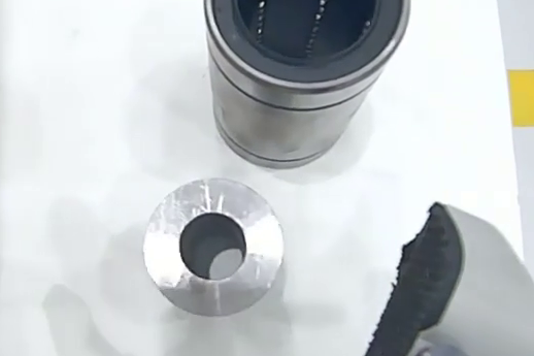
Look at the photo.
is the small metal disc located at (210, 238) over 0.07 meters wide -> No
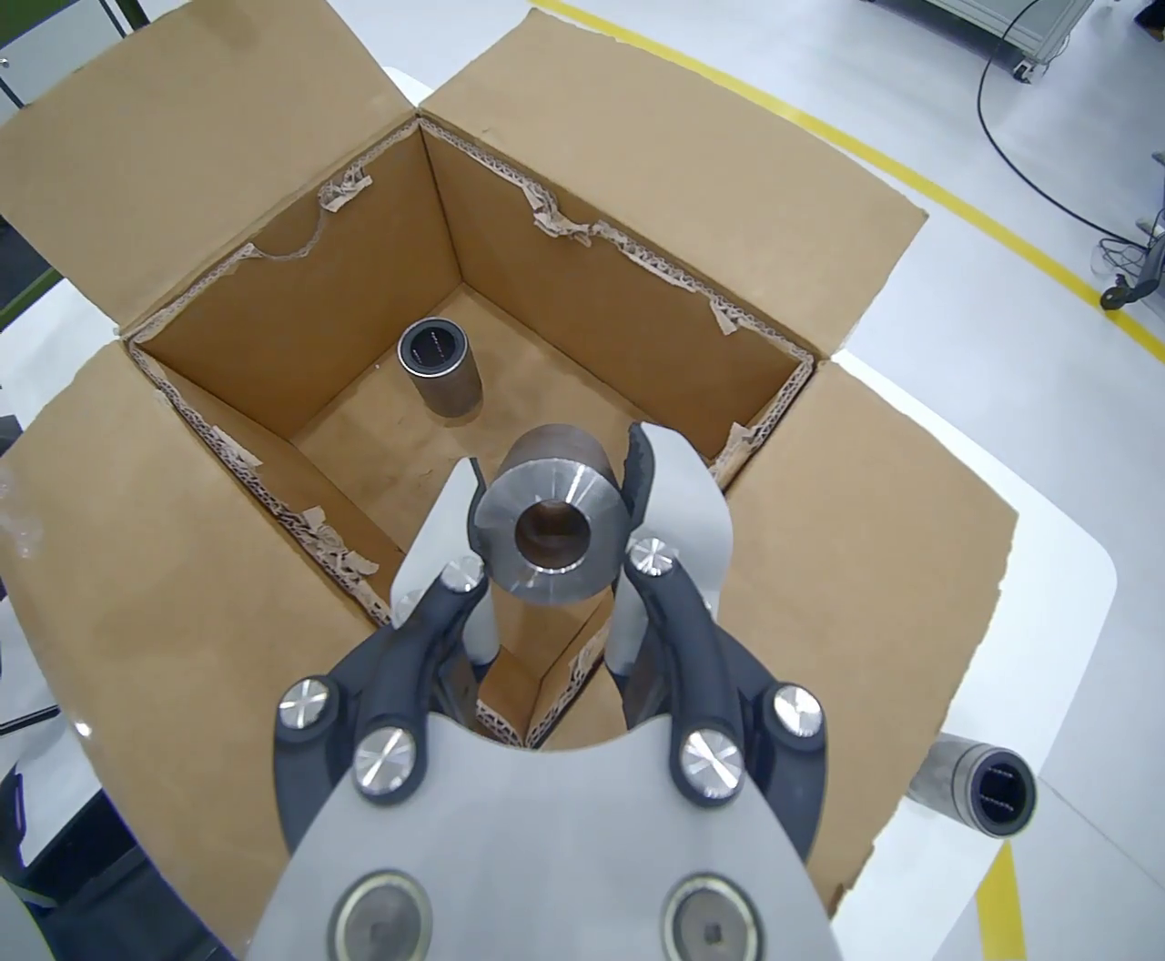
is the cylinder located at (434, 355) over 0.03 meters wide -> Yes
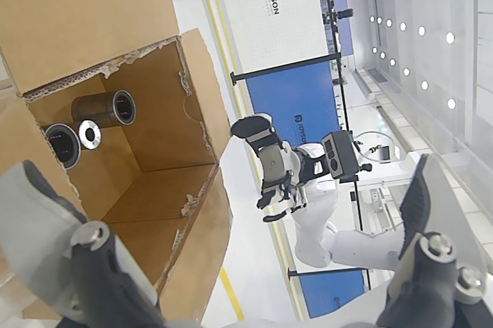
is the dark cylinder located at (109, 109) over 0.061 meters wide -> No
